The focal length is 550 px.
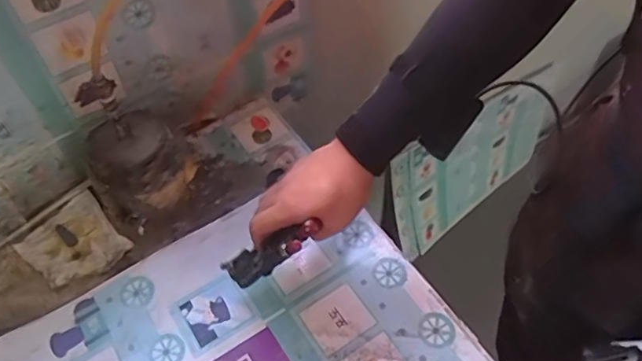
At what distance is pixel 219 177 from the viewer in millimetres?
715

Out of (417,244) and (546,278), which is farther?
(417,244)

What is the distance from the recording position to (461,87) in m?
0.516

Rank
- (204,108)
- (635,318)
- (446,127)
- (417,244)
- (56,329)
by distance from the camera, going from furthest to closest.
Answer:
(417,244)
(204,108)
(56,329)
(446,127)
(635,318)

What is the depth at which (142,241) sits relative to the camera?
0.658 meters

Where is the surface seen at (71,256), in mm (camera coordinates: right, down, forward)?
(-296, 91, 649)

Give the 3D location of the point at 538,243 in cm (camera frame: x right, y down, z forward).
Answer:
(22.8, 6.6, 58.2)

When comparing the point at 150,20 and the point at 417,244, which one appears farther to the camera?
the point at 417,244

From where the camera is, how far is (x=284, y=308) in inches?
24.28

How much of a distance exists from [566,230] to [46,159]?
579 millimetres

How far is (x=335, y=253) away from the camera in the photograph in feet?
2.152

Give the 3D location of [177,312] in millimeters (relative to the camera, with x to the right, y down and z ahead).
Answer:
(-162, 149, 618)

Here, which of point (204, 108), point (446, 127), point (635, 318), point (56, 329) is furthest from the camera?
point (204, 108)

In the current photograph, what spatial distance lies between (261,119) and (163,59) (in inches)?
6.22

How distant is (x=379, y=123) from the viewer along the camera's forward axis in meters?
0.522

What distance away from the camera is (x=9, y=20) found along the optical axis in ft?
1.696

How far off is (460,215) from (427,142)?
0.959 m

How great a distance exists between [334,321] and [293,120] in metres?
0.355

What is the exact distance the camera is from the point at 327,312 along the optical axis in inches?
24.11

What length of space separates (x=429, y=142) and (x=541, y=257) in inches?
6.77

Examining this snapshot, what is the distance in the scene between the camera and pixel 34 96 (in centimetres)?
58.6

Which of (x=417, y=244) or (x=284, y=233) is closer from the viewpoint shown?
(x=284, y=233)

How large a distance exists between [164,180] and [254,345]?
0.208m
